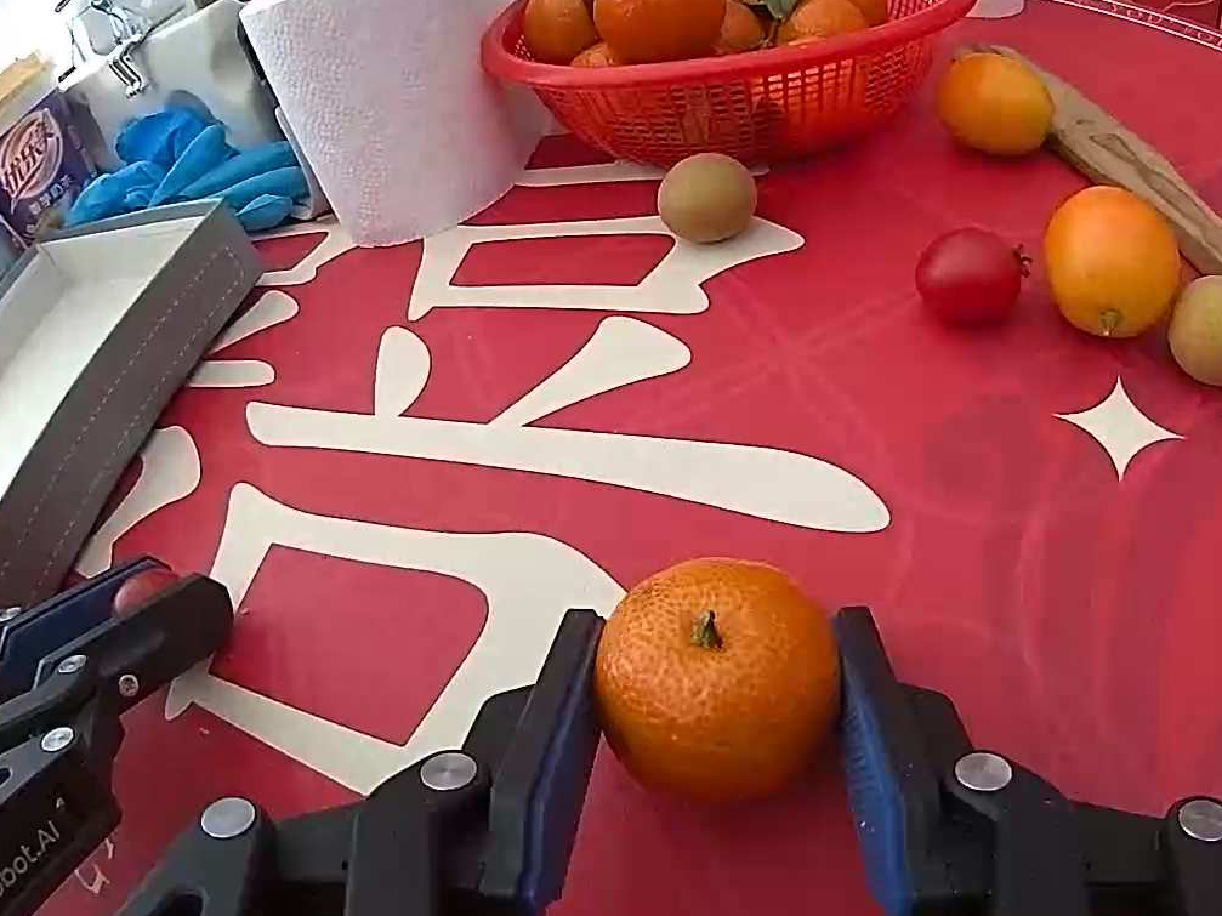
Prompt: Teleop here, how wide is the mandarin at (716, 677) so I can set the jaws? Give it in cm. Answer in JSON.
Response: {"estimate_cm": 3.4}

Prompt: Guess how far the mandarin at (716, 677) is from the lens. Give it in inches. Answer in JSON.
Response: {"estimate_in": 3.7}

